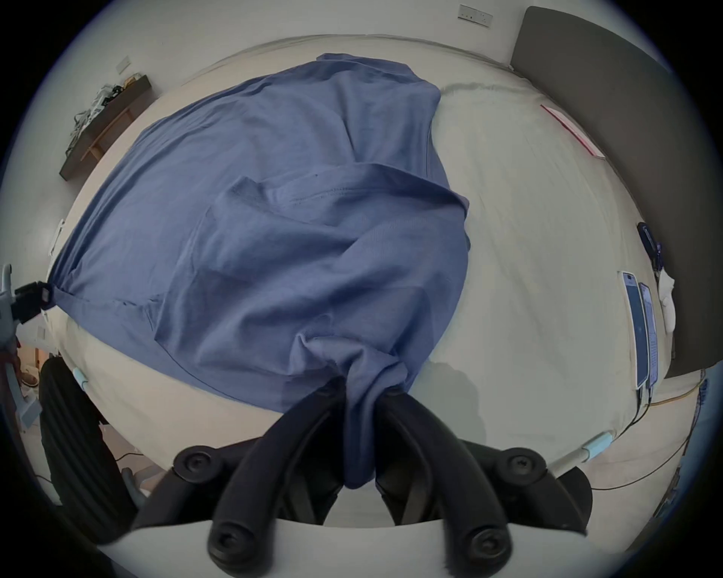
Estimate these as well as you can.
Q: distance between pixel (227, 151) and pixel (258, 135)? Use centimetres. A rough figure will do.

~4cm.

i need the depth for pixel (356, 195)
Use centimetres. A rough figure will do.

~15cm.

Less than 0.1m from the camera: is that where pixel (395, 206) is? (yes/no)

No.

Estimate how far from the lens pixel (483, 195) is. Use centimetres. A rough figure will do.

~15cm.

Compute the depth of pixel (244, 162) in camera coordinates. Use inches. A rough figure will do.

~7in.

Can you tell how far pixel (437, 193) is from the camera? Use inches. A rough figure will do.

~6in.

